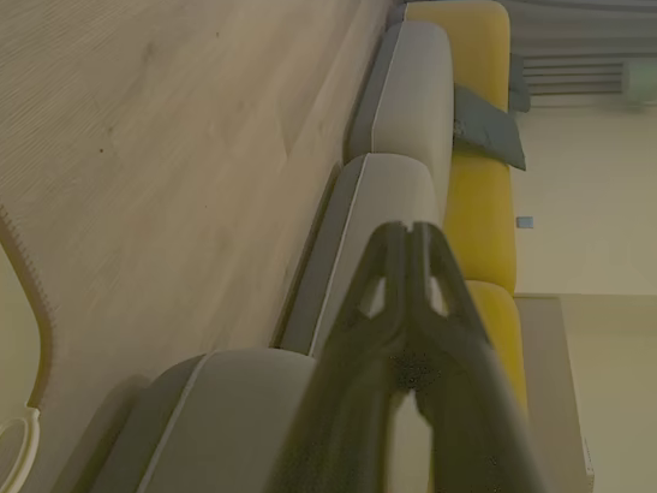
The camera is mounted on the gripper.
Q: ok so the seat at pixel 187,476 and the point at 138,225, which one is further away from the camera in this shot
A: point at 138,225
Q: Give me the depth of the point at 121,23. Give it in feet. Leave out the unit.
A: 2.8
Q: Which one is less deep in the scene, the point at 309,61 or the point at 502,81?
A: point at 309,61
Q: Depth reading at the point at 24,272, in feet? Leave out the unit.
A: 1.7
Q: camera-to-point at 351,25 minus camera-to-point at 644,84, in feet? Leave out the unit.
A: -4.4
